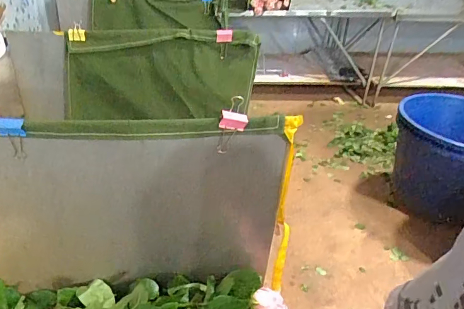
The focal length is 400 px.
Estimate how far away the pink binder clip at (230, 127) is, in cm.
49.7
